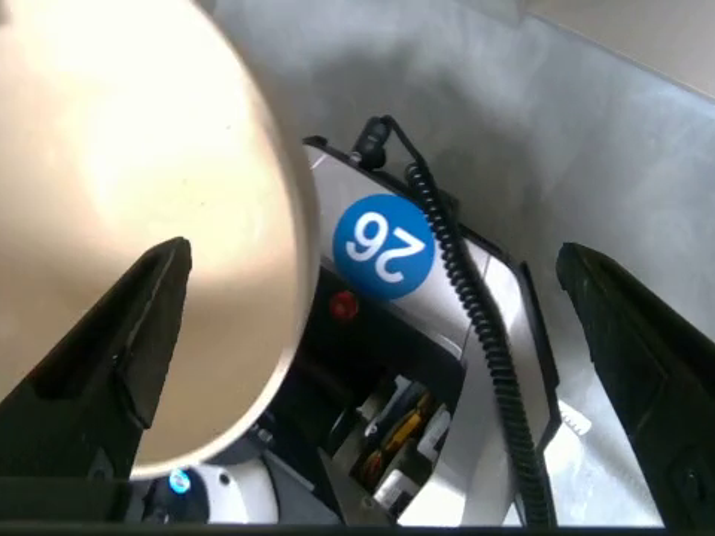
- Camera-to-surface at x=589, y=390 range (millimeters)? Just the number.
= 631
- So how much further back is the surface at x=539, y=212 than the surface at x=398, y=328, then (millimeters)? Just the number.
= 159
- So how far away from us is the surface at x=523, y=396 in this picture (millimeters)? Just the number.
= 427
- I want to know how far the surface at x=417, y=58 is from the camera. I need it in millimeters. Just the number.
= 627
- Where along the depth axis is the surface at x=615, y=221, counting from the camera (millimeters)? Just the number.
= 584
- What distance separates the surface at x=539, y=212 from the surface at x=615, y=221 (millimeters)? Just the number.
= 85
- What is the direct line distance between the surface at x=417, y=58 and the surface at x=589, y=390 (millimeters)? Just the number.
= 479
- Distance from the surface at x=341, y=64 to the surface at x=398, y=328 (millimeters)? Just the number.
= 397
